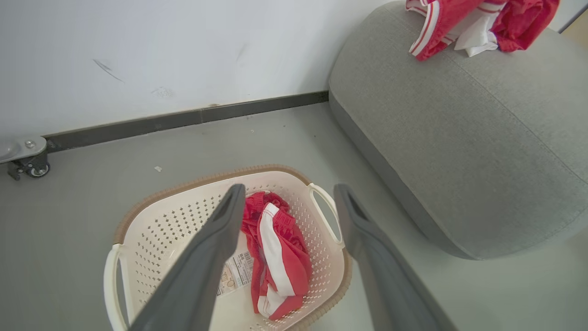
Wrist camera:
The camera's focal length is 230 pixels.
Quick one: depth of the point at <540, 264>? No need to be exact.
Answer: 584 millimeters
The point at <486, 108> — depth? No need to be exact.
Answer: 344 millimeters
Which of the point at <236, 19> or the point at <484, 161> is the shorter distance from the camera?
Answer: the point at <484, 161>
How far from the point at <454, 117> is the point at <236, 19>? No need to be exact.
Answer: 428 millimeters
